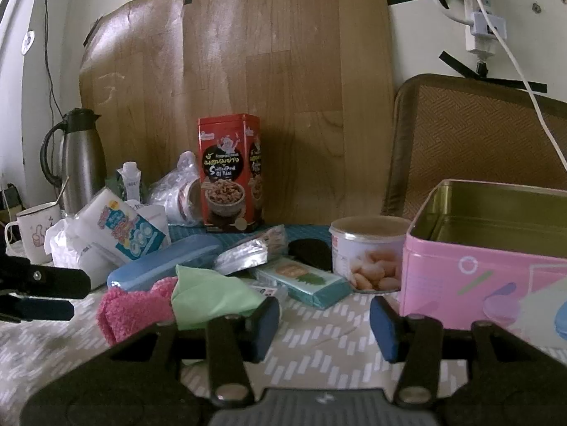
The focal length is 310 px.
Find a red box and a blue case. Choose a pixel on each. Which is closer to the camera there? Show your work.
Red box: at (230, 157), depth ≈ 44.0 cm
Blue case: at (196, 250), depth ≈ 29.5 cm
Depths: 29.5 < 44.0
Closer: blue case
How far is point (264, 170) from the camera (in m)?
0.55
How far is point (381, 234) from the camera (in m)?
0.27
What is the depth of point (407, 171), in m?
0.49
